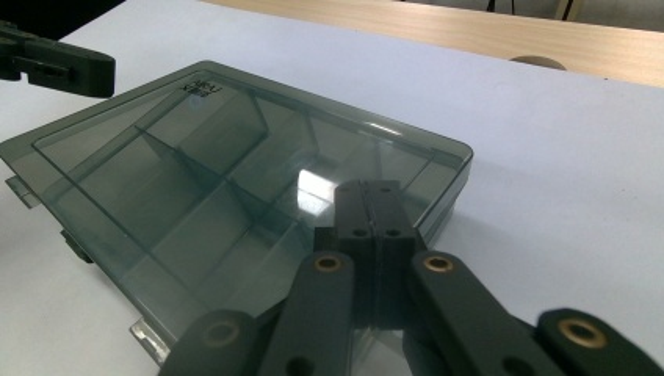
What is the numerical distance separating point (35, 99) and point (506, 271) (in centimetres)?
46.3

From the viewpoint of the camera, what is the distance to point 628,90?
216mm

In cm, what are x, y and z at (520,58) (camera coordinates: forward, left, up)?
(28.6, -16.0, 10.9)

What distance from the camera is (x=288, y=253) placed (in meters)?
0.13

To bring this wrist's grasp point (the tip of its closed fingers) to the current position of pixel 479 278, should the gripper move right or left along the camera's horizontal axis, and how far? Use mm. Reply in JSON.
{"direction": "right", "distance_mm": 62}

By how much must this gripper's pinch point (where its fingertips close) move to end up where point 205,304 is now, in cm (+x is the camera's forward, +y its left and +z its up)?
(0.4, 5.2, -3.4)

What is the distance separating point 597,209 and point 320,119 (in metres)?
0.15

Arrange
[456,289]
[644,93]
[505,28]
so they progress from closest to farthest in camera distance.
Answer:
1. [456,289]
2. [644,93]
3. [505,28]

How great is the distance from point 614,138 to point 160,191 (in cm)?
25.5

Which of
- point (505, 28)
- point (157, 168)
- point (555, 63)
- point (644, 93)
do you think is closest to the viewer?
point (157, 168)

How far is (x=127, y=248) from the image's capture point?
0.507 ft

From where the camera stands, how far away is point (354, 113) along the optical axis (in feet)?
0.60

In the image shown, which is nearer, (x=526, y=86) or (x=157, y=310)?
(x=157, y=310)

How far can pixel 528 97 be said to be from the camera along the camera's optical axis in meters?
0.23

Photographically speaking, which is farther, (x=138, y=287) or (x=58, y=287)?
(x=58, y=287)

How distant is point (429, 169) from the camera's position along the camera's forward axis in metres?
0.15

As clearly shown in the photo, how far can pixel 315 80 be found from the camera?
0.28 m

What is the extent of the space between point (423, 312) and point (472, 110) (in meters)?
0.20

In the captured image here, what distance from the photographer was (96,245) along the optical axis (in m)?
0.16

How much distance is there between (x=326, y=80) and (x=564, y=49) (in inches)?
7.94

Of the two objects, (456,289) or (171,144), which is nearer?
(456,289)

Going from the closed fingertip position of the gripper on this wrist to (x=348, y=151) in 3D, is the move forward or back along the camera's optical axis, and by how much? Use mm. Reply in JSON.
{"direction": "forward", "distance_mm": 61}

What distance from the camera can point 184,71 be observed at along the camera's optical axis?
0.24 metres

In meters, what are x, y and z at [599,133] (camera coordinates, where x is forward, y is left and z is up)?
(0.199, -0.158, 0.031)

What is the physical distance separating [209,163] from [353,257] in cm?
13.3

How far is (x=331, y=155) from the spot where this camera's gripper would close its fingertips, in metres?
0.07

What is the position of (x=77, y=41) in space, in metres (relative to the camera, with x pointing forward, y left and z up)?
(0.437, 0.329, 0.189)
